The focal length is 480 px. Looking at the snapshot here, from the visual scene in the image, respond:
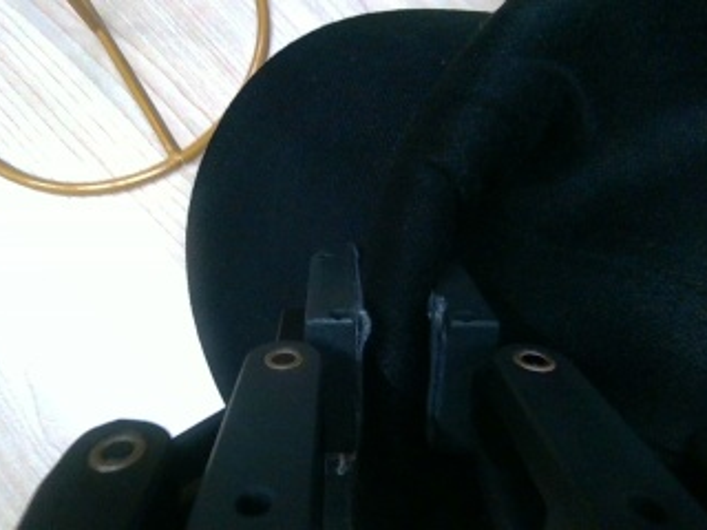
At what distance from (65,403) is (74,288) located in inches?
1.89

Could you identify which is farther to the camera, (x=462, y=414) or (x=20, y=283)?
(x=20, y=283)

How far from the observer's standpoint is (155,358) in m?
0.196

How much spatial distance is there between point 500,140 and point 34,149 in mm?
209

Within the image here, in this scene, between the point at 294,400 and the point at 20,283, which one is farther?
the point at 20,283

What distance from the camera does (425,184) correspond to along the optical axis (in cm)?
9.7

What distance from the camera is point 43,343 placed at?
0.643ft

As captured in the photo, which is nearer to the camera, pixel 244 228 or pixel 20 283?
pixel 244 228

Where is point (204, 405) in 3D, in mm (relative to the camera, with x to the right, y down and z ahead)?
(-61, 58, 194)

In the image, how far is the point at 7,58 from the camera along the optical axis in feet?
0.720

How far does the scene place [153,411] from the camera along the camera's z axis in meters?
0.193

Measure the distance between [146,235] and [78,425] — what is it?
0.274 feet

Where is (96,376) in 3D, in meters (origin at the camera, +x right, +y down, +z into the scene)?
(-0.108, 0.047, 0.194)

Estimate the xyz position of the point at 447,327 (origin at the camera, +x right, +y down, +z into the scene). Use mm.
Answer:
(15, 10, 79)

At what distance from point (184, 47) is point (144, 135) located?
0.047 meters

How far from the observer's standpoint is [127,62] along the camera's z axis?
218mm

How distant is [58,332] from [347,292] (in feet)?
0.546

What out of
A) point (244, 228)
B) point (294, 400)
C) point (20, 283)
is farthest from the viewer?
point (20, 283)

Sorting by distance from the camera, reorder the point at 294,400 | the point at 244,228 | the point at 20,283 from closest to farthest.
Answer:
the point at 294,400
the point at 244,228
the point at 20,283

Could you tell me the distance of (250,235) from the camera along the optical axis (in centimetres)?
16.5

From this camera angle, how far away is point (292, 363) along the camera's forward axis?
7.4 centimetres

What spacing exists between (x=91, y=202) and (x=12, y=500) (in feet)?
0.415

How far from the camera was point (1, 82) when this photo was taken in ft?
0.712
